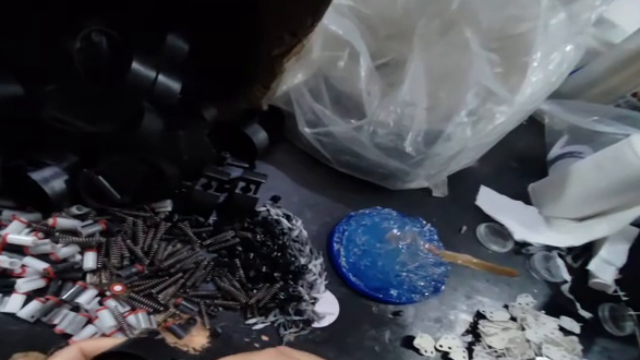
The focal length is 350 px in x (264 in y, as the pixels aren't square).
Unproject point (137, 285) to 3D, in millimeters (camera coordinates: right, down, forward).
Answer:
(-131, 99, 222)

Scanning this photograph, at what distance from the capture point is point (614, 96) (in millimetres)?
692

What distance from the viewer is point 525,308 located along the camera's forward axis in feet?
1.216

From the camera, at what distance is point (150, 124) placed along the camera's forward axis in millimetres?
250

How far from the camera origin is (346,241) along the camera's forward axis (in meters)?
0.324

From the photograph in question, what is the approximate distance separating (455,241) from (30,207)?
40.9cm

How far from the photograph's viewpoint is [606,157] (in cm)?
47.3

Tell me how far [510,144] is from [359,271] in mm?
455

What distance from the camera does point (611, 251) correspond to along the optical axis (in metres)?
0.467

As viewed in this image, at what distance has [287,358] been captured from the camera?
0.147 m

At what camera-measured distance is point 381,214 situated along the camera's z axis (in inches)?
14.11

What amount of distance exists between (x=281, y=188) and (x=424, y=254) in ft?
0.529

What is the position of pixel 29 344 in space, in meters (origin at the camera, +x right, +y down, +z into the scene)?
(-0.183, 0.135, 0.170)

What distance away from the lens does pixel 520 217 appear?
48.0cm

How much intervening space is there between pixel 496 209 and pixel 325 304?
11.70 inches

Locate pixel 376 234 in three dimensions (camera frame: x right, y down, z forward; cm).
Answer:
(5.2, 6.8, 33.0)
